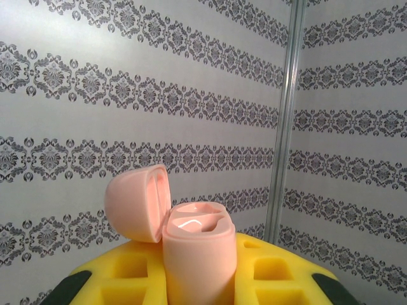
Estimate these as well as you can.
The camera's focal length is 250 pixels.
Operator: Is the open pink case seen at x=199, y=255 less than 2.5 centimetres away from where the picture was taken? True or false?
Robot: False.
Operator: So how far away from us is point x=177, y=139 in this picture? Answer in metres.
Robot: Point x=177, y=139 appears at a camera distance of 0.586 metres.
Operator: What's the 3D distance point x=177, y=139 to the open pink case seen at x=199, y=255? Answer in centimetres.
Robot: The estimated distance from the open pink case seen at x=199, y=255 to point x=177, y=139 is 53.2 centimetres.
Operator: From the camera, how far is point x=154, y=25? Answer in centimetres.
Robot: From the viewpoint of this photo, point x=154, y=25 is 51.1 centimetres away.
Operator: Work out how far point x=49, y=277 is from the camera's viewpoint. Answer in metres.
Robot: The depth of point x=49, y=277 is 0.433 metres.
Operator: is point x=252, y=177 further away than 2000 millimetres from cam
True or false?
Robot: False.
